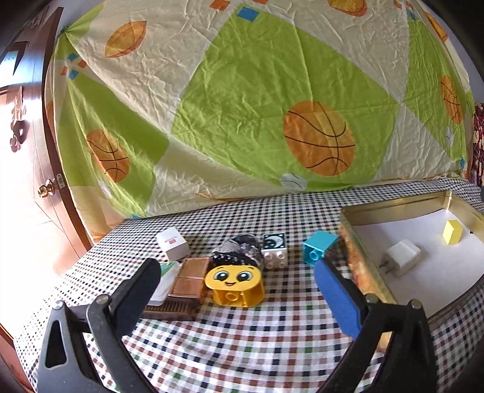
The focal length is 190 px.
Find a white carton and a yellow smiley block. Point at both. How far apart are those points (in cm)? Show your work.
White carton: pixel (172, 243), depth ≈ 29.1 cm
Yellow smiley block: pixel (237, 285), depth ≈ 17.8 cm
Gap in the image plane ≈ 11.0 cm
Depth gap = 29.1 - 17.8 = 11.3 cm
Distance = √(gap in the image plane² + depth gap²) = √(11.0² + 11.3²) = 15.8 cm
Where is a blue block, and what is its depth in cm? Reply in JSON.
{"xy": [321, 240], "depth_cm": 21.3}
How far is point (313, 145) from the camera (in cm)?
33.5
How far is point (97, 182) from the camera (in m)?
0.445
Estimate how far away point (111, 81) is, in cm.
30.2
